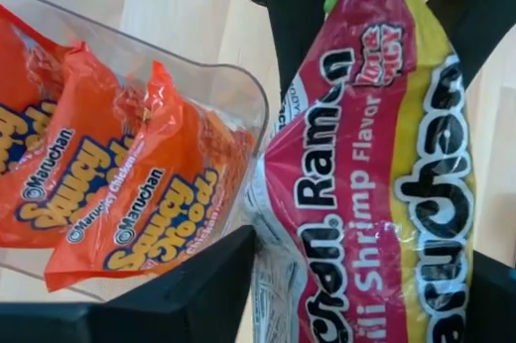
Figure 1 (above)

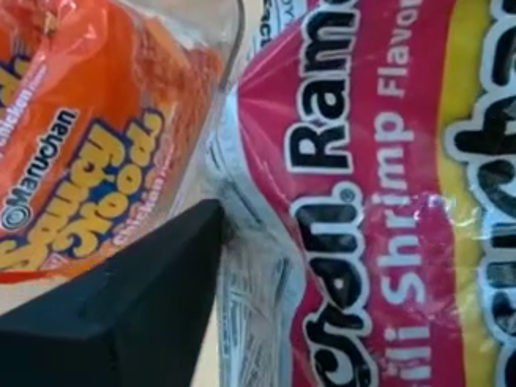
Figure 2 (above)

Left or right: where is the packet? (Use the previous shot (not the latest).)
right
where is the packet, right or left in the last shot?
right
